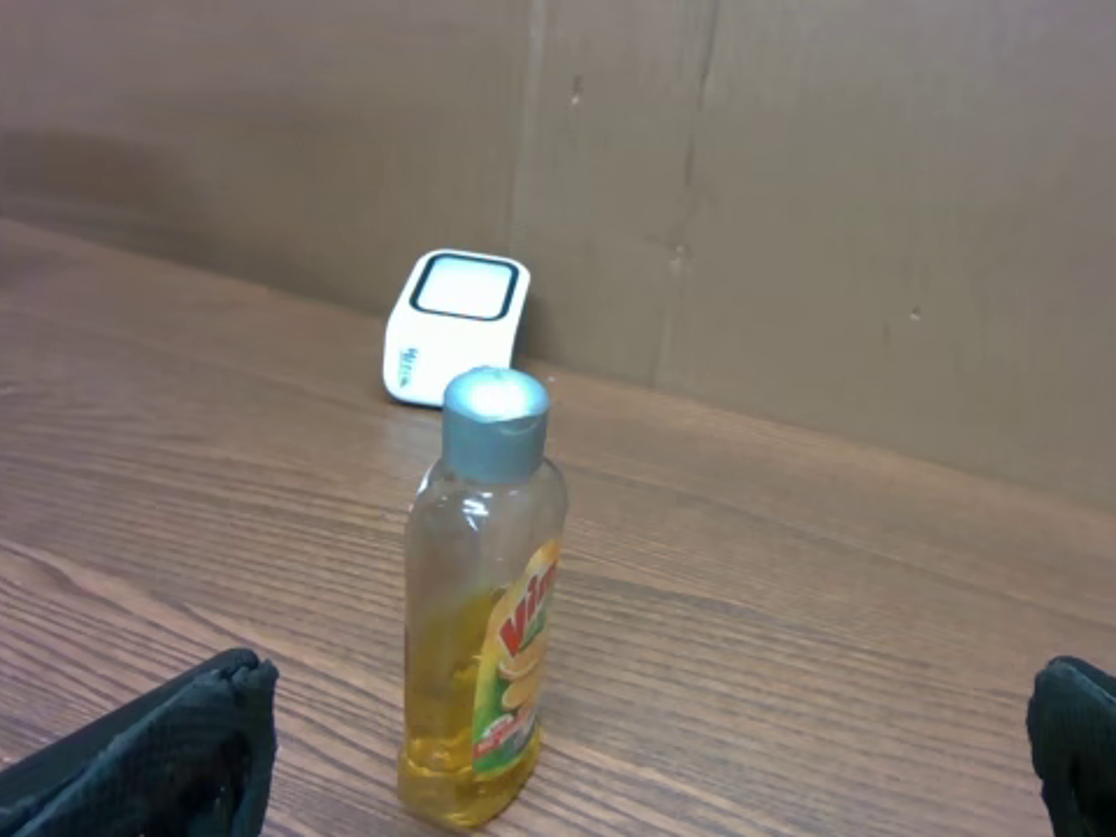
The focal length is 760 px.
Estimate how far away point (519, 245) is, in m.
0.650
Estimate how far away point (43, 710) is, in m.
0.284
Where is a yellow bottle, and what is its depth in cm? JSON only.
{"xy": [494, 496], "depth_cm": 22.3}
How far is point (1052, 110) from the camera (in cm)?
50.8
